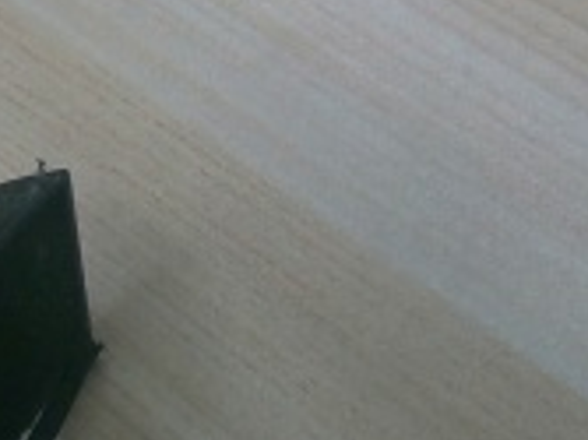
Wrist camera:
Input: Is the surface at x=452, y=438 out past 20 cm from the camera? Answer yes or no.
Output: no
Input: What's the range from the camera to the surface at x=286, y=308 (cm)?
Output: It's 10.1 cm away.
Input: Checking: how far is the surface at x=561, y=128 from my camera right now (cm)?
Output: 10.5 cm.
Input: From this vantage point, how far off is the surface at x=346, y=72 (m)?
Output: Looks like 0.113 m.
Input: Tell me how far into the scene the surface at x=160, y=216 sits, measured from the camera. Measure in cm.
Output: Around 10.8 cm.
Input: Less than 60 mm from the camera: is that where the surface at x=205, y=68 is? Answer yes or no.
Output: no
